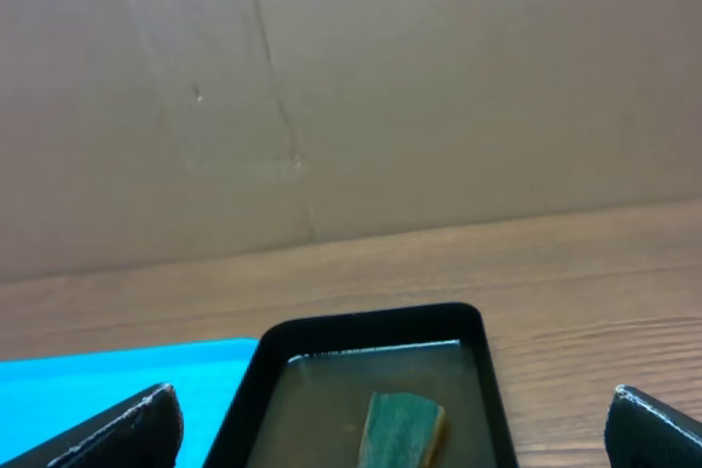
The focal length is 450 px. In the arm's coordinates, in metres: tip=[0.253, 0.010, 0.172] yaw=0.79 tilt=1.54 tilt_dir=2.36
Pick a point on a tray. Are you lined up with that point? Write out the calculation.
Tray: at (329, 358)
Where the gripper would land if lowered straight down: below the picture
Error right in the picture: about -0.084 m
Error up in the picture: about 0.244 m
Picture right, in the arm's axes = (cos(yaw), sin(yaw)) = (cos(0.79), sin(0.79)) = (0.704, 0.710)
Picture up, in the arm's axes = (-sin(yaw), cos(yaw)) = (-0.710, 0.704)
Move = error right * picture right + error up * picture up = -0.084 * (0.704, 0.710) + 0.244 * (-0.710, 0.704) = (-0.232, 0.112) m
New position = tip + move = (0.253, 0.010) + (-0.232, 0.112) = (0.021, 0.122) m
Length of the move = sqrt((-0.232)^2 + 0.112^2) = 0.258 m
Lined up (within 0.02 m)? 0.258 >= 0.02, so no
